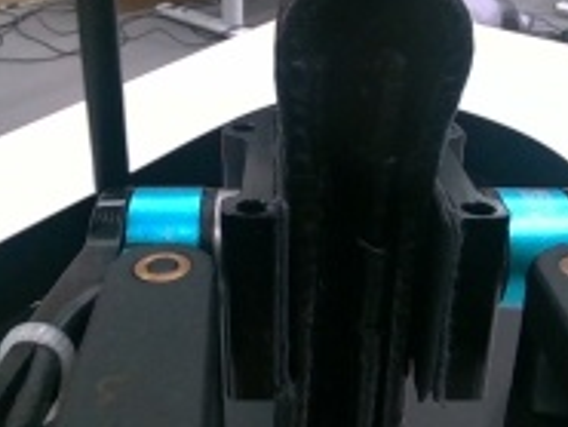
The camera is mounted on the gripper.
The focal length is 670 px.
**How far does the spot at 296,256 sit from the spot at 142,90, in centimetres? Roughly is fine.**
35cm

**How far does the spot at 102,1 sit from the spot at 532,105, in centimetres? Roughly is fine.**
27cm

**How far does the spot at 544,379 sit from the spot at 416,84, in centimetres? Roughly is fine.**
4cm

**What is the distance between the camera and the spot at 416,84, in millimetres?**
77mm

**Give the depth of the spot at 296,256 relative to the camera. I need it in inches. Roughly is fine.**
3in

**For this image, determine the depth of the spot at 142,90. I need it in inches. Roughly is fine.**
16in

